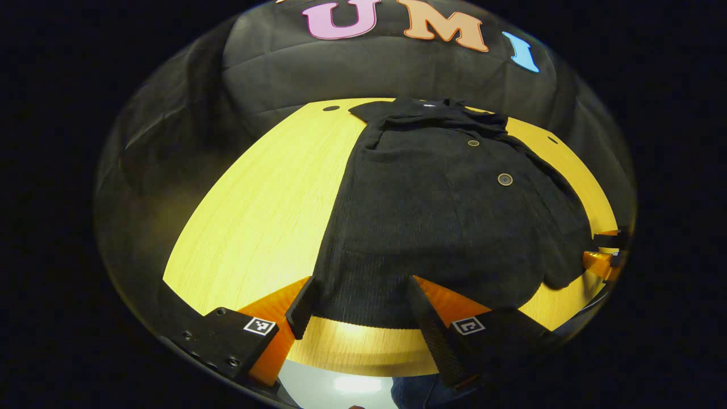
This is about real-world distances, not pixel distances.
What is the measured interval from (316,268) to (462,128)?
34.6cm

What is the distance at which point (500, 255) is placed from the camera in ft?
0.41

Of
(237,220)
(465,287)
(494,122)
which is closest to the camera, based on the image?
(465,287)

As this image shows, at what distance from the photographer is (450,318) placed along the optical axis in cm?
6.9

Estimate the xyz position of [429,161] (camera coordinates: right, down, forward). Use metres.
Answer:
(0.088, -0.069, 0.224)

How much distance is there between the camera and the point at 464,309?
0.07 meters

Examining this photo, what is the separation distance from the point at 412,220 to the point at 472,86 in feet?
2.35

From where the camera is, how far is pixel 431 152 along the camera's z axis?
234 mm

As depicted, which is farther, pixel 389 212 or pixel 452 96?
pixel 452 96

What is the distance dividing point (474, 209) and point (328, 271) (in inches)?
6.33

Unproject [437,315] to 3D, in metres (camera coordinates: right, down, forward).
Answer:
(0.040, 0.067, 0.075)

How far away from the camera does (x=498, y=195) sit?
170 mm

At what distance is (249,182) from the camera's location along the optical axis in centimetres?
24.3

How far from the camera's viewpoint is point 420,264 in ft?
0.45

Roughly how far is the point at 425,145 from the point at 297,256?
0.24 metres

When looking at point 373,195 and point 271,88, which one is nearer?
point 373,195

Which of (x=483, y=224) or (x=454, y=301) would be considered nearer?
(x=454, y=301)

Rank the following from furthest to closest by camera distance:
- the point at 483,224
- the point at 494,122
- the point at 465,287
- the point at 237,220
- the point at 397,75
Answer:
the point at 397,75 → the point at 494,122 → the point at 237,220 → the point at 483,224 → the point at 465,287

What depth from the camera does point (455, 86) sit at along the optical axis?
0.47m

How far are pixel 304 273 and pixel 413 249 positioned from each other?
0.10 meters

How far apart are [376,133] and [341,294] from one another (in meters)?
0.27

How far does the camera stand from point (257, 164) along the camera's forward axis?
278mm

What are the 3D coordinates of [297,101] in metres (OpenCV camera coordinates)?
(-0.264, -0.477, 0.576)
